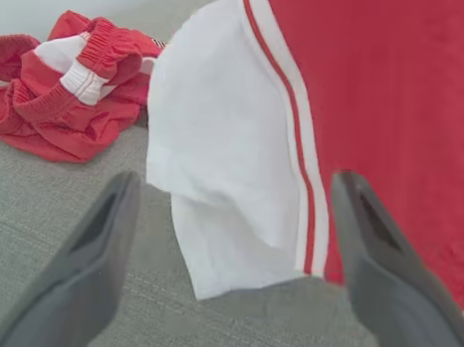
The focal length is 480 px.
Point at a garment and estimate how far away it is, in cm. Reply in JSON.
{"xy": [55, 91], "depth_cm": 34.5}
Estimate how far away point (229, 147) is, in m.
0.23
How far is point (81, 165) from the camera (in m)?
0.38
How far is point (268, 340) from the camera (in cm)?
30.8
